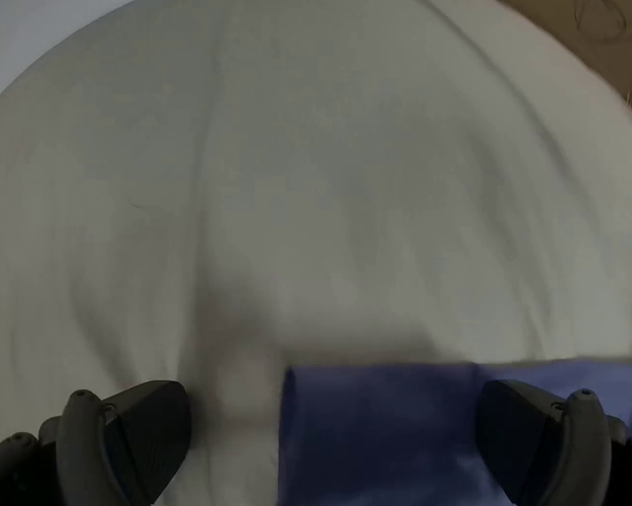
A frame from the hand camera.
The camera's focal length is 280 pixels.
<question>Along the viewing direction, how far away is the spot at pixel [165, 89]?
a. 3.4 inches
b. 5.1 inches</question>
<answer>b</answer>
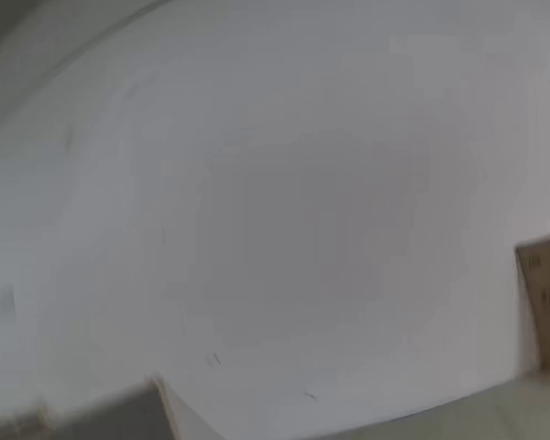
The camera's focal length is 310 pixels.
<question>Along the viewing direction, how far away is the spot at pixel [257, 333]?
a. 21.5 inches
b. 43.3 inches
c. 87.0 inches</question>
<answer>b</answer>
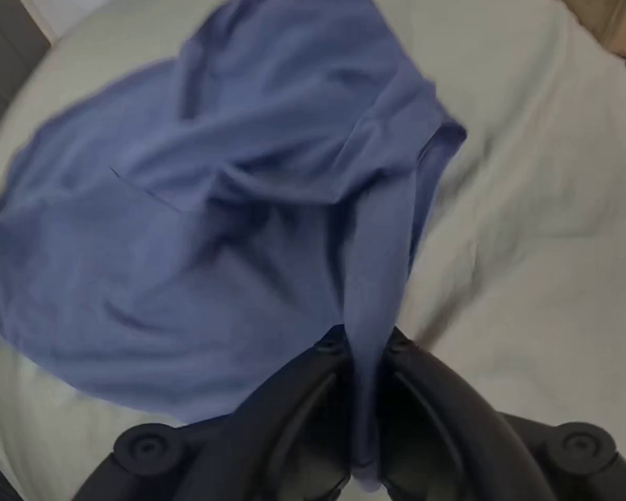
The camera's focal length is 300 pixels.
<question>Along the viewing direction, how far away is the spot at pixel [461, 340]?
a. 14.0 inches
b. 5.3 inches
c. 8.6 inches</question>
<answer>b</answer>
